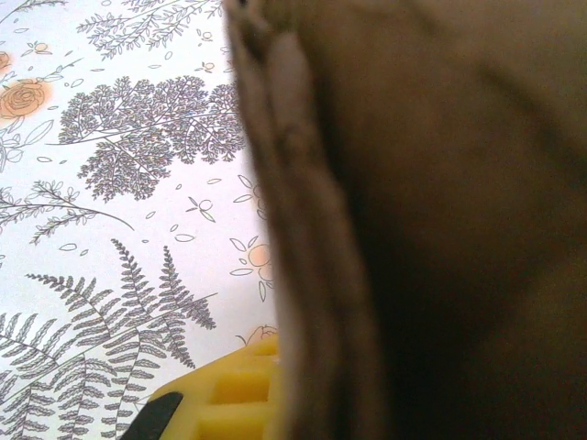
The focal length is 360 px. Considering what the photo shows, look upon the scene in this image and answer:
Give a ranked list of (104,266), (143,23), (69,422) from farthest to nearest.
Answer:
(143,23) > (104,266) > (69,422)

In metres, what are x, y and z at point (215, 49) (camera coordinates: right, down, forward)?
(-0.054, -0.116, 0.239)

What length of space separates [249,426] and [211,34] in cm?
25.2

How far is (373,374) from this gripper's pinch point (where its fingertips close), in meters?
0.026

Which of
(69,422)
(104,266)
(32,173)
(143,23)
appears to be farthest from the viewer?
(143,23)

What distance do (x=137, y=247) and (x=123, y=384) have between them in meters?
0.065

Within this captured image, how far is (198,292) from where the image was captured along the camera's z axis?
0.176 metres

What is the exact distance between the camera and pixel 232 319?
171mm

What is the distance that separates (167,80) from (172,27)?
0.159 ft

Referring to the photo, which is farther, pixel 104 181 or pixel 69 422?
pixel 104 181

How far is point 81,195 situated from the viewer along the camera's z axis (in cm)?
19.5

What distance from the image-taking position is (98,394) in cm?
15.7

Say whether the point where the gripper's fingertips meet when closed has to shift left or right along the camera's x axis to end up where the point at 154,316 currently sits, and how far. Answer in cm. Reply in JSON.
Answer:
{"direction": "left", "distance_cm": 7.0}

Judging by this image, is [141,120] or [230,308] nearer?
[230,308]

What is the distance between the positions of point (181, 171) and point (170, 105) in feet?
0.160

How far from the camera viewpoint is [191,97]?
0.223 meters

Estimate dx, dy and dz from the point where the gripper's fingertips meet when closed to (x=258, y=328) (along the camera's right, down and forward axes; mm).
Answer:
(-20, 17, 76)

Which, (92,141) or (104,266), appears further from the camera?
(92,141)

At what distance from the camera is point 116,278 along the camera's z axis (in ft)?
0.583

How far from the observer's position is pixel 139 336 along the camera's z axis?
16.7 centimetres

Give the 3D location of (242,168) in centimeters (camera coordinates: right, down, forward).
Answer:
(-3.1, -3.0, 20.3)

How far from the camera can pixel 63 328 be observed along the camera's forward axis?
168mm

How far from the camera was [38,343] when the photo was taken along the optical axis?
165 mm

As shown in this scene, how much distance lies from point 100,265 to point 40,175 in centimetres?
6.9

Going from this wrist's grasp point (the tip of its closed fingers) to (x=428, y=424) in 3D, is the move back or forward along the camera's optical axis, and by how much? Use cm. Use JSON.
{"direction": "back", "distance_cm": 3.8}

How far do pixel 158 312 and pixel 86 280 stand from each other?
41 mm

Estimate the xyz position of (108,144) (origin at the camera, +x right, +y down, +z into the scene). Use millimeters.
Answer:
(-111, -45, 209)
